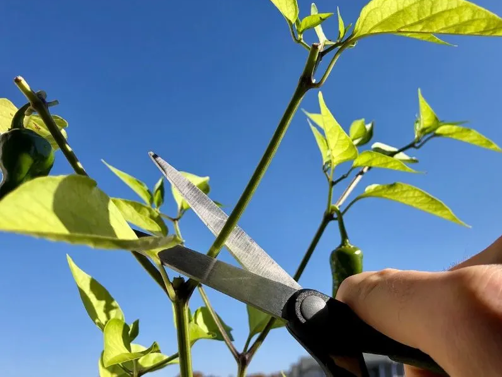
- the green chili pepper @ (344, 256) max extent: 4.5 cm.
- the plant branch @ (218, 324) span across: 0.3 cm.
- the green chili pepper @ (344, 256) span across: 1.7 cm.
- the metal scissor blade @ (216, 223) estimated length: 9.3 cm.
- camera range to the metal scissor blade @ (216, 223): 33.6 cm.
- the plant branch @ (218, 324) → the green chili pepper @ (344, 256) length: 7.6 cm.
